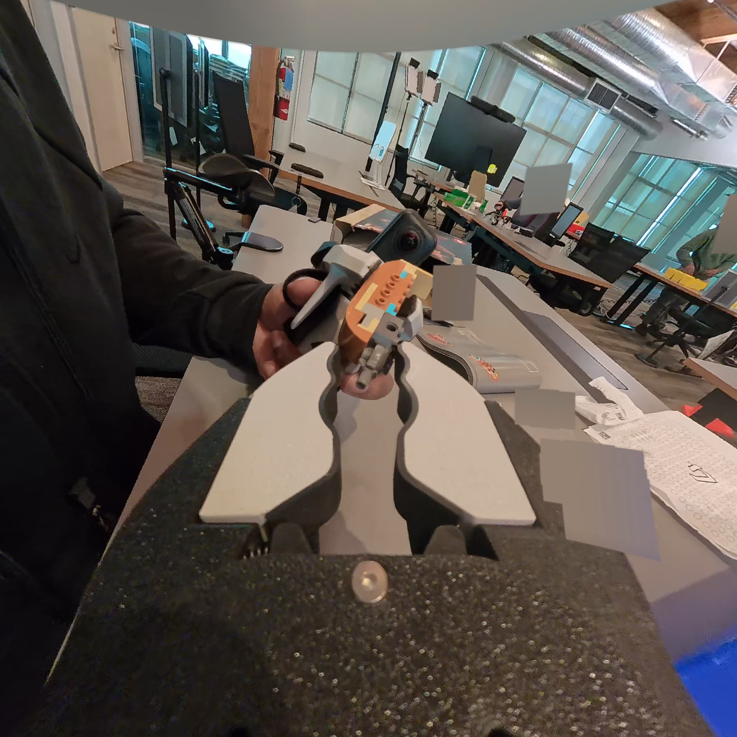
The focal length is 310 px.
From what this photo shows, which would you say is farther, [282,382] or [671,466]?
[671,466]

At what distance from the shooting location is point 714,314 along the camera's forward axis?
128.08 inches

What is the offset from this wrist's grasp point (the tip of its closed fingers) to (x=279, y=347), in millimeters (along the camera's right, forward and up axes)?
(-69, 97, 7)

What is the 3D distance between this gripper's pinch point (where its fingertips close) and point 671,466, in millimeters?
437

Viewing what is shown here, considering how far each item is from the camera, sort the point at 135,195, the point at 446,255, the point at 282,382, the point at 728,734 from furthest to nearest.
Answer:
the point at 135,195 > the point at 446,255 > the point at 728,734 > the point at 282,382

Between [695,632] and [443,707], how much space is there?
0.351 meters

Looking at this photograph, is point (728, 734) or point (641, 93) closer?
point (728, 734)

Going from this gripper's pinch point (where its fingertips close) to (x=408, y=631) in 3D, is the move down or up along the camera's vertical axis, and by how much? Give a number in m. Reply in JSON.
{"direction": "down", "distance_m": 0.047}

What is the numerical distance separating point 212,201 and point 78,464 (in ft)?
12.012

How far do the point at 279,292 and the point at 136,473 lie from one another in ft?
0.540

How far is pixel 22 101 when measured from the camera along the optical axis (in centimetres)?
16.7

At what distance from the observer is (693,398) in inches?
120.49

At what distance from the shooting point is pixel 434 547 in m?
0.058

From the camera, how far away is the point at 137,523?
0.200 ft

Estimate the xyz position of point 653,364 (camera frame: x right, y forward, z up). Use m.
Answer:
(3.175, 3.440, 0.041)

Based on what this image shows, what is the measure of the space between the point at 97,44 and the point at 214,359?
392.7cm

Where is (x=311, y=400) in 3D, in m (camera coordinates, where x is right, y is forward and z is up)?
(-0.017, 0.093, -0.010)

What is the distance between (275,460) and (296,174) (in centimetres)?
196.3

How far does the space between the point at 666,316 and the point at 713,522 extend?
17.193ft

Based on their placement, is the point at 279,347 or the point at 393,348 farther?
the point at 279,347

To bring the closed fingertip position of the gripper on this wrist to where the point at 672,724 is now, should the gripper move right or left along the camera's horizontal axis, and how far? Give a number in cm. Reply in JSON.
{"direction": "right", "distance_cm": 3.9}

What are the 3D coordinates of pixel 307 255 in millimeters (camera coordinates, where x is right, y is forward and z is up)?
(-116, 586, 215)

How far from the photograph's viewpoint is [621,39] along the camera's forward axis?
3822 mm

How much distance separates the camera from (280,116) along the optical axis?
8.019 ft

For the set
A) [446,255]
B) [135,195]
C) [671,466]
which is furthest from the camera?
[135,195]

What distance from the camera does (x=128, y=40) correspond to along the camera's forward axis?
2.800 m

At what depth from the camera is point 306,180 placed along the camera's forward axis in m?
1.681
